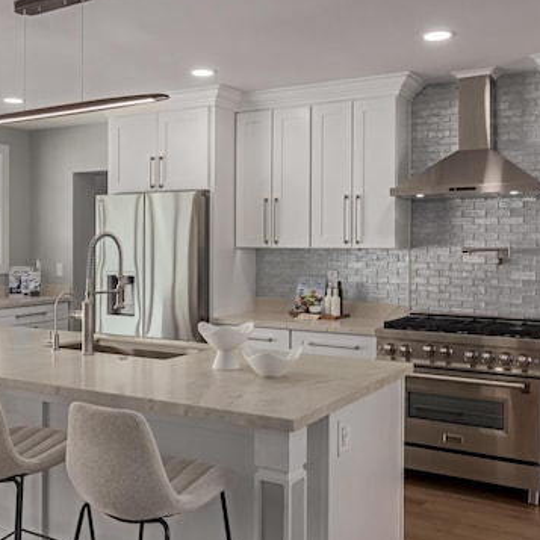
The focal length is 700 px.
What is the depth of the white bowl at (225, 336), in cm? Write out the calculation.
Edge pixels: (197, 329), (253, 329)
Actual size ≈ 21.6 cm
Size in the image = 253 - 197 = 56 px
Distance from the camera = focal length · actual size / size in the image = 700 · 21.6 / 56 = 270.0 cm
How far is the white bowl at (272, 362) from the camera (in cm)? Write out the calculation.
Edge pixels: (242, 353), (302, 352)
Actual size ≈ 21.4 cm
Size in the image = √((302 - 242)² + (353 - 352)²) = 60 px
Distance from the camera = focal length · actual size / size in the image = 700 · 21.4 / 60 = 249.7 cm
